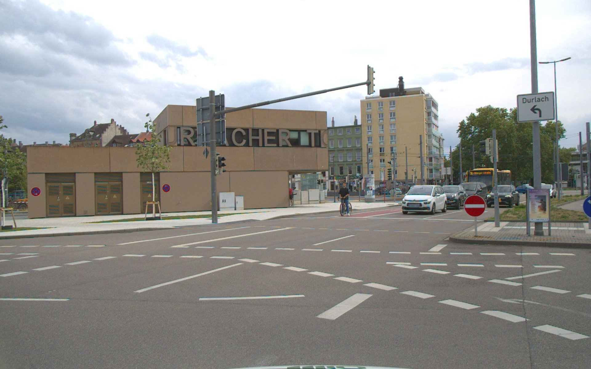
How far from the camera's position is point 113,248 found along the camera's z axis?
12.8 m

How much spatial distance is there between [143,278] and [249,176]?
3027 centimetres

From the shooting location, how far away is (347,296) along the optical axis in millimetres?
7003

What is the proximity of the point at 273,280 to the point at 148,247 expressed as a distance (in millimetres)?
5805

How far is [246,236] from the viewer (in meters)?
15.6

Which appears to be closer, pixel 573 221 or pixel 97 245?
pixel 97 245

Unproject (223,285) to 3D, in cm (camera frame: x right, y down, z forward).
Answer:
(-120, 154, 773)

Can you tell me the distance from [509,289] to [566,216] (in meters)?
16.8

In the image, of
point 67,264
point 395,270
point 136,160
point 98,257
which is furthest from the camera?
point 136,160

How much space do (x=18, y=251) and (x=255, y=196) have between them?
26344 mm

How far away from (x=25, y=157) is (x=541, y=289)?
26990 mm

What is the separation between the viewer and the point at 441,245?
511 inches

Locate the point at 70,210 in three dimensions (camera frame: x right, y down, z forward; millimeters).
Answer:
(-15615, 1852, 33767)

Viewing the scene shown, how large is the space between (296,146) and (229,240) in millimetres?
26275

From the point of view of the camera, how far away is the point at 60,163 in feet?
109

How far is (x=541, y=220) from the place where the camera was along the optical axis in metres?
20.6

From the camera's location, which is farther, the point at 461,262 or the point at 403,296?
the point at 461,262

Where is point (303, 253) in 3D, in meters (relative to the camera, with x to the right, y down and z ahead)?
(0.08, 1.57, 11.39)

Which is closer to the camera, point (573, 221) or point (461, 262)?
point (461, 262)

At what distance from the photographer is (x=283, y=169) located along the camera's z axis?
3967cm

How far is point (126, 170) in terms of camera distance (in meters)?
35.0

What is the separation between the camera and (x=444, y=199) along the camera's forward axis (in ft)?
100

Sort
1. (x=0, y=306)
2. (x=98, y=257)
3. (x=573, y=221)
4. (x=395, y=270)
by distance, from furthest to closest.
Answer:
1. (x=573, y=221)
2. (x=98, y=257)
3. (x=395, y=270)
4. (x=0, y=306)
